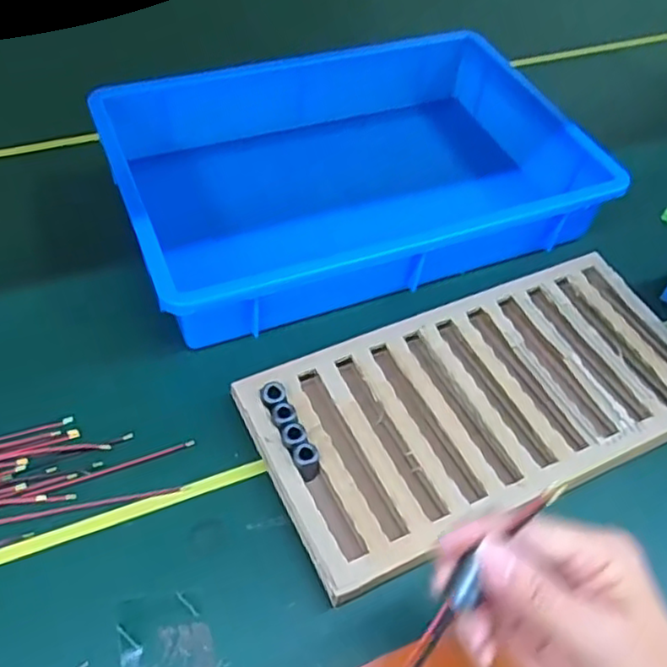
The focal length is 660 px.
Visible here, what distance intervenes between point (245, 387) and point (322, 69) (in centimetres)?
39.4

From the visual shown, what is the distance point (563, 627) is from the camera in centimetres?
30.3

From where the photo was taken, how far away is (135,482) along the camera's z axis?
1.536 feet

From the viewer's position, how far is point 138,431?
492 millimetres

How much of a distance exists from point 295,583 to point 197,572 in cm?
6.4

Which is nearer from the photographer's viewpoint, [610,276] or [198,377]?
[198,377]

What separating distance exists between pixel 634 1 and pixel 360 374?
0.844 meters

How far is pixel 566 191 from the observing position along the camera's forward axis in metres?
0.644

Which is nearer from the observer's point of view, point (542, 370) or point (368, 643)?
point (368, 643)

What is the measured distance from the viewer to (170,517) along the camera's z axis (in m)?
0.456

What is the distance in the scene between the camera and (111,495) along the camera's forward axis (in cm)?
46.1

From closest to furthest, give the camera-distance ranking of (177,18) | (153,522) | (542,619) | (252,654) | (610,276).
(542,619), (252,654), (153,522), (610,276), (177,18)

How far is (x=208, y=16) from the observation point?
44.95 inches

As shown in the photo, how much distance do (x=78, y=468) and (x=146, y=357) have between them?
0.101m

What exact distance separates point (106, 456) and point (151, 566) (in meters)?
0.087

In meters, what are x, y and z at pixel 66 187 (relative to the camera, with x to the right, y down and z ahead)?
(-0.241, -0.132, 0.601)

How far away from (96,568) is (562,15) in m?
1.059

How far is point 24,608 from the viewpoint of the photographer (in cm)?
41.2

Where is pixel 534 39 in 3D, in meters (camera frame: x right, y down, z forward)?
(0.334, -0.490, 1.107)

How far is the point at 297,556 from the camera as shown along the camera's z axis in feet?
1.461

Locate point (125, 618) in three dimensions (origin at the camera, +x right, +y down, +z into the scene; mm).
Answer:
(-130, 178, 415)

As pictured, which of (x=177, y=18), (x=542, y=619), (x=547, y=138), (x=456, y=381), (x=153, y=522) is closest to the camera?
(x=542, y=619)
